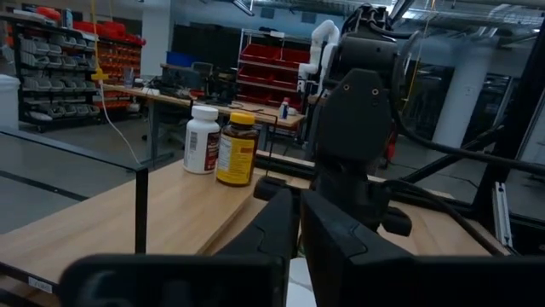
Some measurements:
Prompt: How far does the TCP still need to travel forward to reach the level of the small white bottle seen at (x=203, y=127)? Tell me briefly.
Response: Looks like 418mm.

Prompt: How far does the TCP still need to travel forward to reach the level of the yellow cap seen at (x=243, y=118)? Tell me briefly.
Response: Looks like 399mm.

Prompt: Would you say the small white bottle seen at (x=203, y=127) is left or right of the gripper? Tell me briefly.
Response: That's left.

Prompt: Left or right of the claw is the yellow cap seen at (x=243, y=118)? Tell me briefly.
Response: Going by the photo, left.

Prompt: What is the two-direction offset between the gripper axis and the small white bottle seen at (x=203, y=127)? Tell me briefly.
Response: Move 148mm left and 73mm down.

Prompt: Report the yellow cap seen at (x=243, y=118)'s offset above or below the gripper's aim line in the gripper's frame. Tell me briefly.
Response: You'd move 52mm down.

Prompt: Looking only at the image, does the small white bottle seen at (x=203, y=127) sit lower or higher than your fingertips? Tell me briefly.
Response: The small white bottle seen at (x=203, y=127) is higher in the image.

